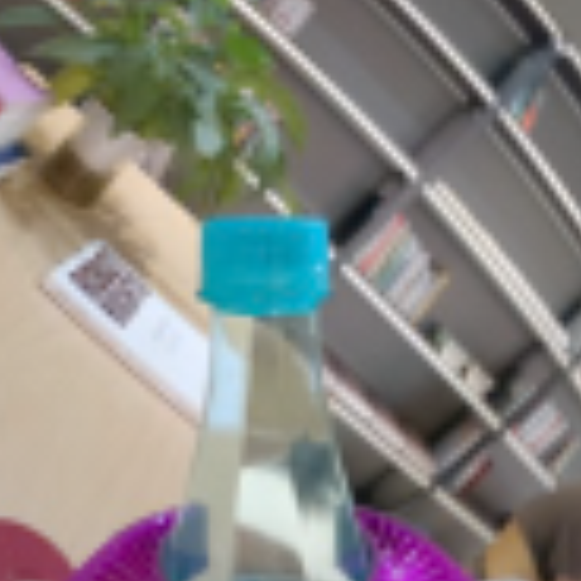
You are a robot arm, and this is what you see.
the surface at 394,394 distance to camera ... 2.54 meters.
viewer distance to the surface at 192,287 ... 0.85 meters.
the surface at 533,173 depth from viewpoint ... 2.05 meters.
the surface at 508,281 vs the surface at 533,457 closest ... The surface at 508,281.
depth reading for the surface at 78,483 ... 0.37 meters.
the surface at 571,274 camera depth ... 2.34 meters.
